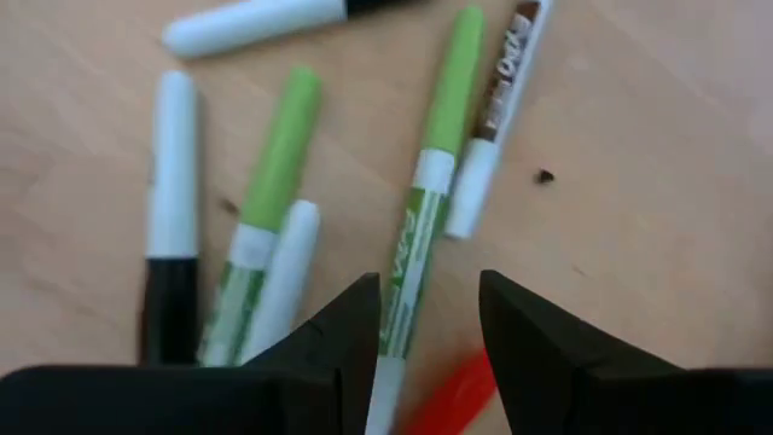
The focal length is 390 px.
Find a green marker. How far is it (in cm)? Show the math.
Position in the image: (274, 179)
Edges: (241, 212), (280, 224)
Apparent size = sqrt((280 - 241)^2 + (224 - 212)^2) = 41 px
Physical size: about 1.2 cm
Depth = focal length * physical size / apparent size = 390 * 1.2 / 41 = 11.4 cm
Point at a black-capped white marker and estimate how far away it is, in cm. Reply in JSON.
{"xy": [170, 307], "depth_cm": 10.7}
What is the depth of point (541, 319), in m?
0.074
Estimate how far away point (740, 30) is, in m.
0.157
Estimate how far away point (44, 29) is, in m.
0.117
